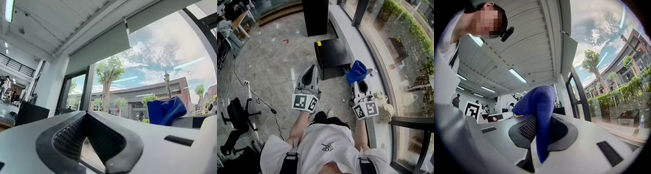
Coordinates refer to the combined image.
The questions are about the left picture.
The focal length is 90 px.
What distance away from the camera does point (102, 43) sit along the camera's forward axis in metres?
1.516

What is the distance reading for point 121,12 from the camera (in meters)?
1.238

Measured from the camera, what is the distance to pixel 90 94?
4.850ft

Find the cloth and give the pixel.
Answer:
(165, 110)

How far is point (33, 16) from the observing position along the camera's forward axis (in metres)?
1.153

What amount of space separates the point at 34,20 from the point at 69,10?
1.054 metres

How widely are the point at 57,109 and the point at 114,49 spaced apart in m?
1.828

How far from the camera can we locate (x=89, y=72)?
155.6 cm

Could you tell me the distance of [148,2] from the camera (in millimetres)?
1039

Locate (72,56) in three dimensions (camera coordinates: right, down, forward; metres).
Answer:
(-0.991, -0.843, 2.194)

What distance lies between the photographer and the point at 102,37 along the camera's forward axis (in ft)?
5.245

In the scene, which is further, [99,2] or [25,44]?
[25,44]

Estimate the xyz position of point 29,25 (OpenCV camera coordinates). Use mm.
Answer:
(-2102, -1628, 1346)

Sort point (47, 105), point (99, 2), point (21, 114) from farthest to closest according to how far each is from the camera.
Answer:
point (47, 105)
point (99, 2)
point (21, 114)

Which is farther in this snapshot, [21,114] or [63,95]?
[63,95]

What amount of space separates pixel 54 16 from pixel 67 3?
0.507 m

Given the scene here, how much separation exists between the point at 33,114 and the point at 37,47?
2.744 meters

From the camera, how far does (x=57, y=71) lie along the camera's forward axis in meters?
1.968
